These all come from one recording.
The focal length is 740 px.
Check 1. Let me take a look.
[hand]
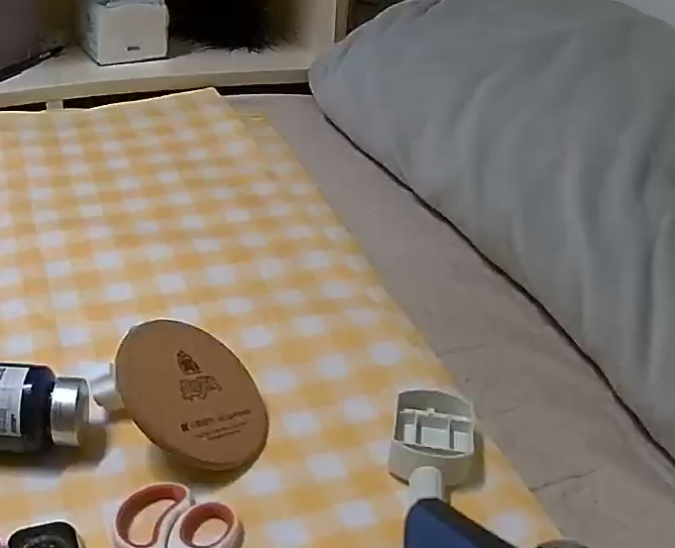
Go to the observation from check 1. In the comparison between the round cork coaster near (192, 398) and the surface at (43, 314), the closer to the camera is the round cork coaster near (192, 398).
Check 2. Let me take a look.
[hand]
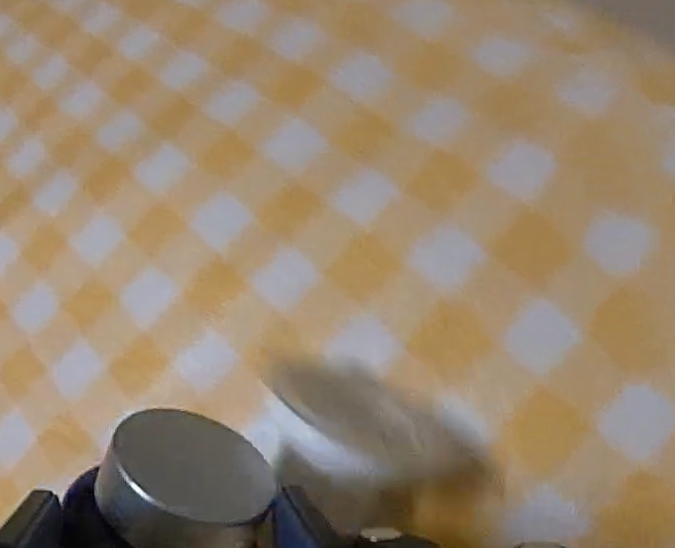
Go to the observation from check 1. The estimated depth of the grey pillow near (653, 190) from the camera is 524 millimetres.
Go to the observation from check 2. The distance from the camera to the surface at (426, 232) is 237 millimetres.
